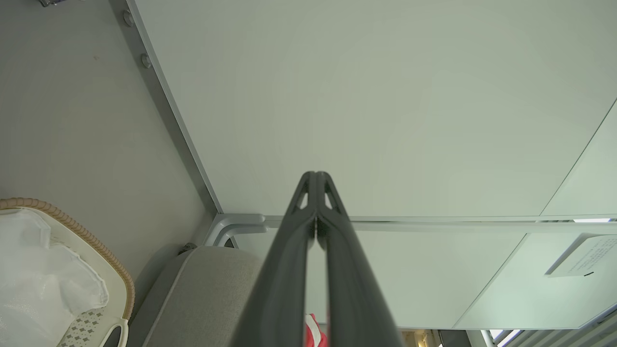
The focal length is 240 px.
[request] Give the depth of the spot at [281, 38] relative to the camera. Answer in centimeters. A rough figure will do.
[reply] 51
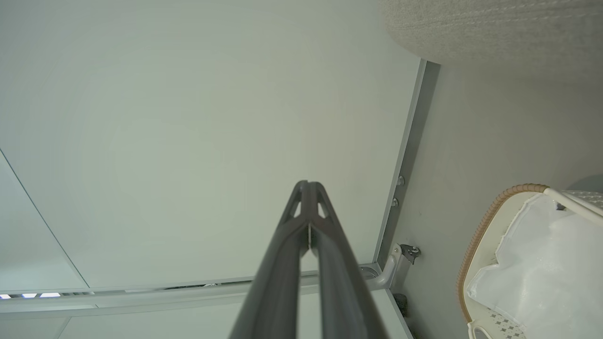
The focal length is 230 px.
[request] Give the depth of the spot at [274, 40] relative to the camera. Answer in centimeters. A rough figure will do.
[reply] 54
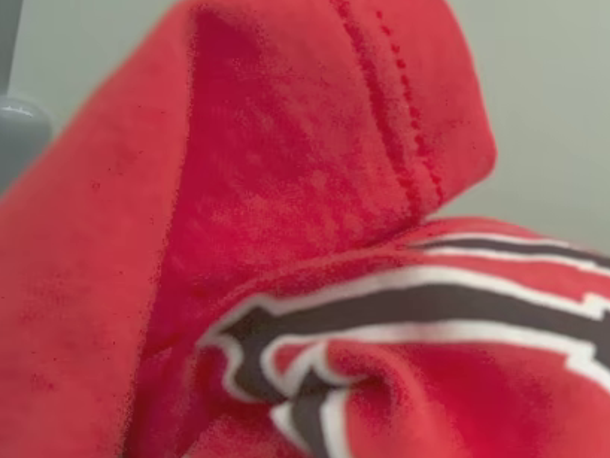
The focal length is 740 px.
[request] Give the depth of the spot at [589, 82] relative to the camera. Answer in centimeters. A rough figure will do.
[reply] 58
